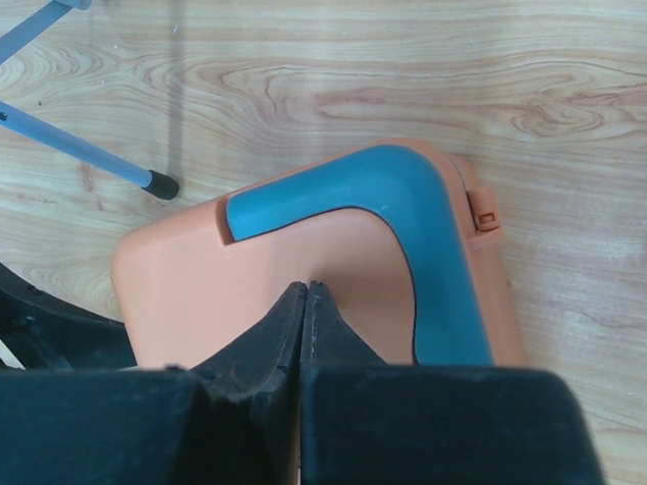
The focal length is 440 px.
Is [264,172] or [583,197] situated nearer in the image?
[583,197]

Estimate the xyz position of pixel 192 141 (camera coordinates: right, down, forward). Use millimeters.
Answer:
(-105, -81, 349)

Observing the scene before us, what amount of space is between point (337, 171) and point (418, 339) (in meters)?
0.059

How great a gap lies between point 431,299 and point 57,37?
422mm

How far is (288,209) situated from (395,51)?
0.178 meters

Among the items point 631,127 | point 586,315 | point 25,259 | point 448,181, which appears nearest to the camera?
point 448,181

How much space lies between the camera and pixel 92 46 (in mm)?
373

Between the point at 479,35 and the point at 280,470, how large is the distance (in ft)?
0.855

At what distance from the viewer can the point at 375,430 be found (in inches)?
1.22

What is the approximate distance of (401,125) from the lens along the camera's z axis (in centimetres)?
28.2

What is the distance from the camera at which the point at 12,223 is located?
459mm

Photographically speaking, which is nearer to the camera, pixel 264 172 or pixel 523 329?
pixel 523 329

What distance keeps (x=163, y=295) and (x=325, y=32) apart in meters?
0.209

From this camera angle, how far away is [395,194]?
0.132m

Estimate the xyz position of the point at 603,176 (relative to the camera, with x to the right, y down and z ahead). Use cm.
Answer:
(15.7, -3.7, 24.2)

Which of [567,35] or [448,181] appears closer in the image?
[448,181]

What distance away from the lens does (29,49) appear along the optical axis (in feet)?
1.324

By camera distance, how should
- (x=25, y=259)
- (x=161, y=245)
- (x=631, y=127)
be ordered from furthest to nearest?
1. (x=25, y=259)
2. (x=631, y=127)
3. (x=161, y=245)

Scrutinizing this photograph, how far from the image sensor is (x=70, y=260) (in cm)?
43.2

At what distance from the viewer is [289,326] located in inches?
4.00

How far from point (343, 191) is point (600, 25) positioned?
197mm

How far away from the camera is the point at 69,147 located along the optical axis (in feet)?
0.937

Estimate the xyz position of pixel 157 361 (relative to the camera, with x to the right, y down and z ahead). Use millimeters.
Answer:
(-71, 51, 187)
